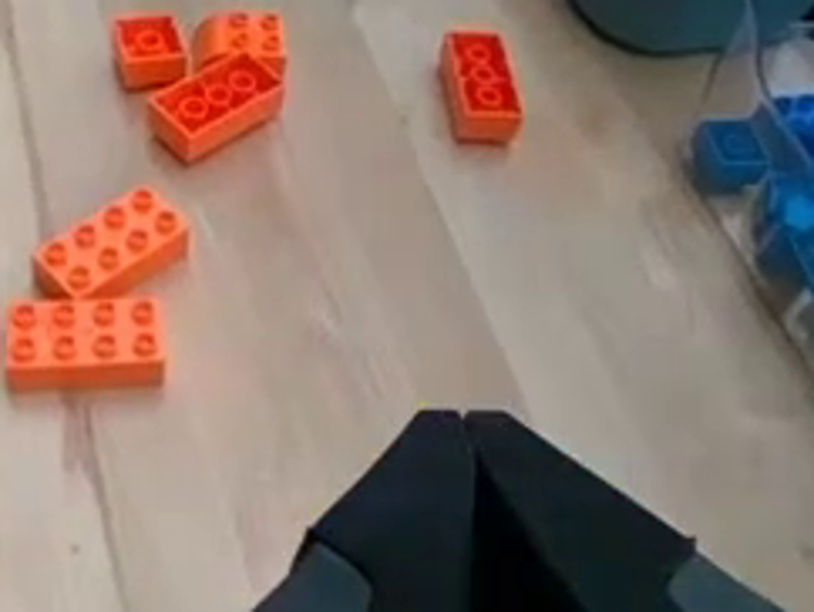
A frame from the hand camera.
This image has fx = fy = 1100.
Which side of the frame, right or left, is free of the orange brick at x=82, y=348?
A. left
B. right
B. right
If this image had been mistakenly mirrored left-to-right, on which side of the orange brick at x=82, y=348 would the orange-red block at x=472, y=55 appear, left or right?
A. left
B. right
A. left
